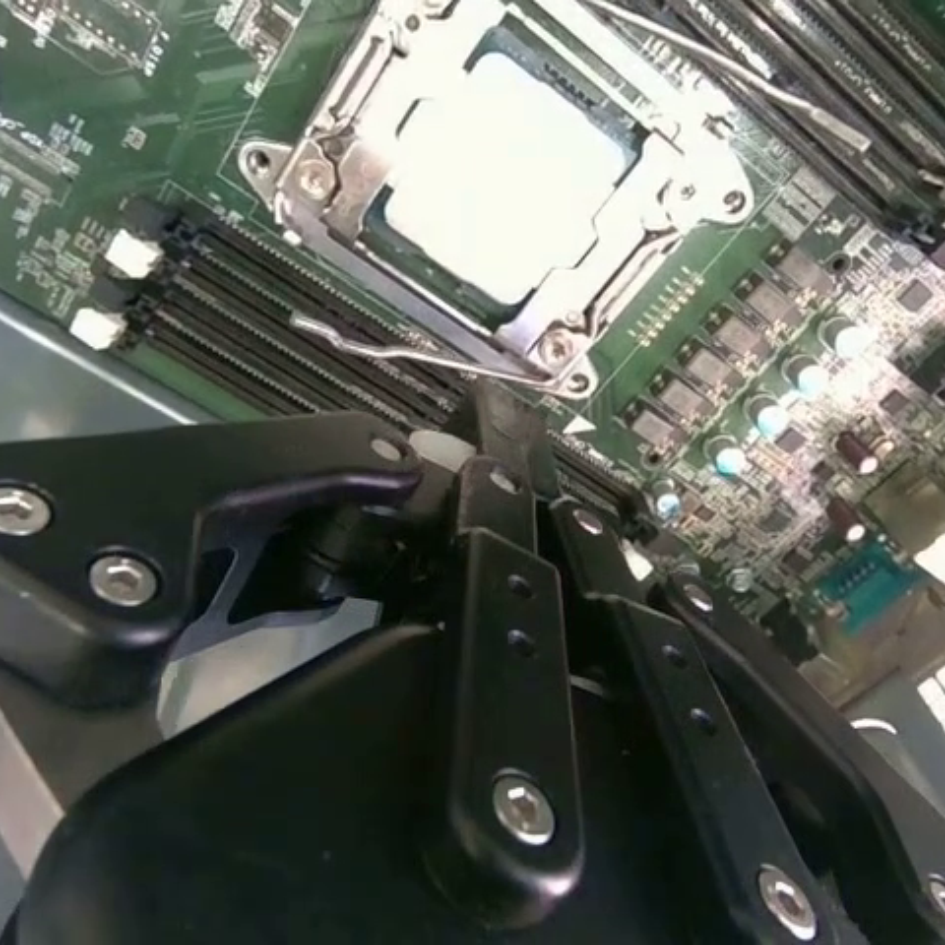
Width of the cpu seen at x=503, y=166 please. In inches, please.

1.9

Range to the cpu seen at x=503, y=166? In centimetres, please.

17.1

